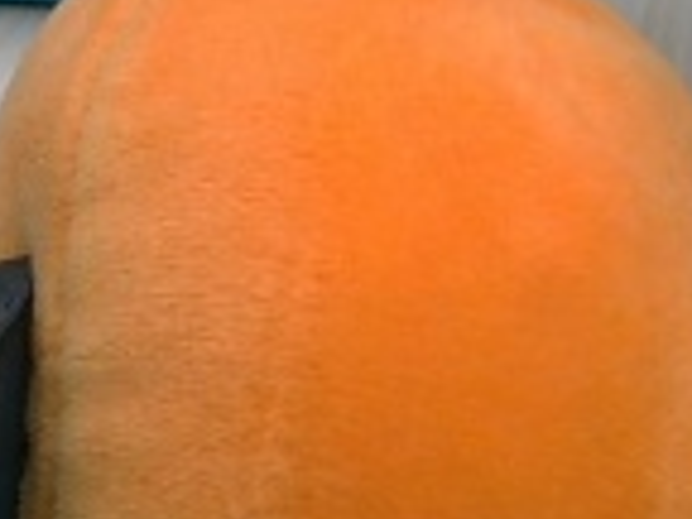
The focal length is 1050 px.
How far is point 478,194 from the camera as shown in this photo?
0.084m

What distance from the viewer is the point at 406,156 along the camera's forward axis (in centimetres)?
8.4

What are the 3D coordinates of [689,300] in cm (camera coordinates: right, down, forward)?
(2.9, 0.3, 9.0)

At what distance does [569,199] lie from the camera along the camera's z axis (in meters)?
0.086

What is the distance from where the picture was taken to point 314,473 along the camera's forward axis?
7.6 cm

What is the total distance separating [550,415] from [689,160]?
1.36 inches

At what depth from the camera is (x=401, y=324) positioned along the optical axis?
0.261 ft

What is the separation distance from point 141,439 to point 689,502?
0.139 ft

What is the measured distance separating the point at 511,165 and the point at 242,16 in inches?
1.02

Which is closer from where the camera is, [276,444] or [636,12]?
[276,444]

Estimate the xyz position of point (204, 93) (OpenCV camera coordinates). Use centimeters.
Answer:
(-1.2, -1.4, 8.5)

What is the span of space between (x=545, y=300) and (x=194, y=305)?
2.7 cm

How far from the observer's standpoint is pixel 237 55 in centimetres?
8.6

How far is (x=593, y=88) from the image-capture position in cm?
9.5

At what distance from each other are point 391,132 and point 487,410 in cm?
2.3

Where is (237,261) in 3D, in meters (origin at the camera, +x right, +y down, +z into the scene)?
(-0.008, 0.000, 0.079)

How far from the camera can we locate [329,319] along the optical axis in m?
0.079

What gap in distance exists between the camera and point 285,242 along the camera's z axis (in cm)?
8.0
